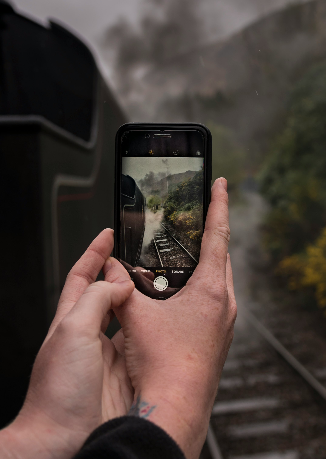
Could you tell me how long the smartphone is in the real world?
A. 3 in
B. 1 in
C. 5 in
C

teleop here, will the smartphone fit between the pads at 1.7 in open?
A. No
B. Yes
A

